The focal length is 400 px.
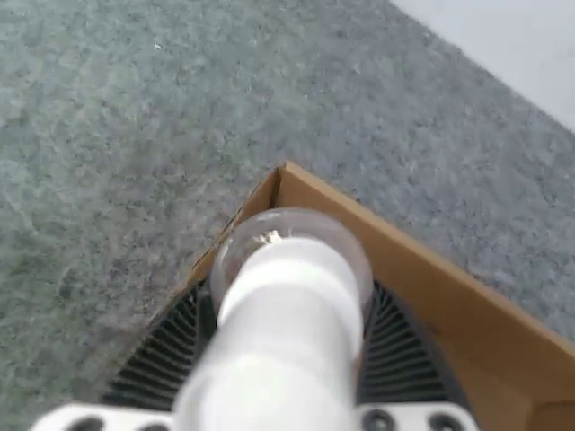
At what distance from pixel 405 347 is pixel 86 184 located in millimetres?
193

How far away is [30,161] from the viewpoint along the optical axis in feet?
0.729

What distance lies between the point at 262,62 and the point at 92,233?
0.528 ft

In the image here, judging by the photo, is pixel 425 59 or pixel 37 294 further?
pixel 425 59

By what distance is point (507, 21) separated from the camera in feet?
0.837

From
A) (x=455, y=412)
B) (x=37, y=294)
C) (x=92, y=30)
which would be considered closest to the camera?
(x=455, y=412)

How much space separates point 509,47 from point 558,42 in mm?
28

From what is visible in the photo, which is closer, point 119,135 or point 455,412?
point 455,412

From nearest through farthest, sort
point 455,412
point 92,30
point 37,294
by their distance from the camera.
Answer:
point 455,412 < point 37,294 < point 92,30

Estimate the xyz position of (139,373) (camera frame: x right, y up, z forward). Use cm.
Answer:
(-3.3, -3.4, 8.7)

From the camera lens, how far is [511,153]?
281mm

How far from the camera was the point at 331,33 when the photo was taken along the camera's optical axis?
309 millimetres

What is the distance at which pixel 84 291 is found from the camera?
19.8 cm

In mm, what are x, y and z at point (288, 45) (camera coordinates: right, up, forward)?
(-5, 125, 297)

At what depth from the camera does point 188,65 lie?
10.63 inches

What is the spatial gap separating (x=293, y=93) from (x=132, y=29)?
0.117m

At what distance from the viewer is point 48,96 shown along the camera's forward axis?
242mm

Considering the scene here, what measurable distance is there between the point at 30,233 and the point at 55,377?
0.073 metres

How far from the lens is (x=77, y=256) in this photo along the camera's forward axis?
204mm

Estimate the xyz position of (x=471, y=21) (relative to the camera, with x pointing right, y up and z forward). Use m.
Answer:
(0.116, 0.129, 0.269)

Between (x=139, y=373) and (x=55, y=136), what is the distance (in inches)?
7.66

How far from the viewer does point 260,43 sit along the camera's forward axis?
0.292 meters

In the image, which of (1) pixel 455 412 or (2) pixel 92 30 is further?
(2) pixel 92 30
